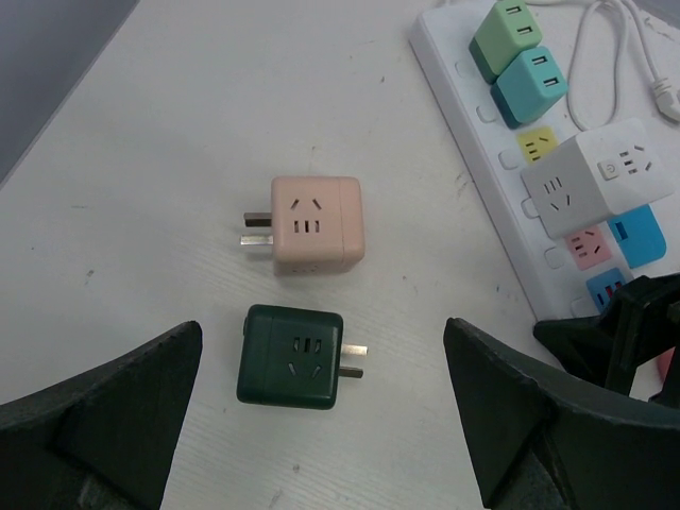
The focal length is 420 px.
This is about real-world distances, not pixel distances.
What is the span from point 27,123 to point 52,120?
0.058ft

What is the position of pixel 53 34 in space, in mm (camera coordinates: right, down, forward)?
(-218, -166, 305)

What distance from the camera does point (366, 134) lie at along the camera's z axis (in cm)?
33.8

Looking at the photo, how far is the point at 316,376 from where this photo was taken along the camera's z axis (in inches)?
9.28

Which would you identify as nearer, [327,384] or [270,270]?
[327,384]

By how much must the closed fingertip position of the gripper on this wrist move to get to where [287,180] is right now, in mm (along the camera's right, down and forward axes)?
(-29, -73, 110)

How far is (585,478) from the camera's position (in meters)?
0.07

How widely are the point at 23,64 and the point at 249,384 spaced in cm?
28.2

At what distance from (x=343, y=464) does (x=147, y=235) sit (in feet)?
0.69

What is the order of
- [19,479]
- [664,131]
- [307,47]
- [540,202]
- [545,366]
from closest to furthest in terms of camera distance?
[19,479], [545,366], [540,202], [307,47], [664,131]

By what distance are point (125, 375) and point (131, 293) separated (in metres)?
0.21

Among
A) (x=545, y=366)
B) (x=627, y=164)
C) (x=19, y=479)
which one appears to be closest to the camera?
(x=19, y=479)

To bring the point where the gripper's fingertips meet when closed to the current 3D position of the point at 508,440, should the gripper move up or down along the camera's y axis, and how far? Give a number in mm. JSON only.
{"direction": "down", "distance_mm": 17}

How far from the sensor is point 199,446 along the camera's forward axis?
268mm

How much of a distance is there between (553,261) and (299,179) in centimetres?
19.9

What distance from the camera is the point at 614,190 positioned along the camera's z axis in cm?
26.2

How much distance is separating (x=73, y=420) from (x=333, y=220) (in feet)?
0.63

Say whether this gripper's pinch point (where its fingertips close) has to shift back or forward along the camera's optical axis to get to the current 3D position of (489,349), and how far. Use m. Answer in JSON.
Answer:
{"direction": "back", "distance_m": 0.038}

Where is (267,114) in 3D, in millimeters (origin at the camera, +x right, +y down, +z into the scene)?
(-63, -114, 326)

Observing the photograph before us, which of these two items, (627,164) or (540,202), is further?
(540,202)

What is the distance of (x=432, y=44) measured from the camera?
1.094 ft

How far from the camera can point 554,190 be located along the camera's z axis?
294mm

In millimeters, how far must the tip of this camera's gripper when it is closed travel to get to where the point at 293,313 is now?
98

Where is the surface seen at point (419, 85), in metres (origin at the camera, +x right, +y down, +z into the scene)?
(0.062, -0.149, 0.356)

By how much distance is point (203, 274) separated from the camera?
0.29 m

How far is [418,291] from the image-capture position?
317 millimetres
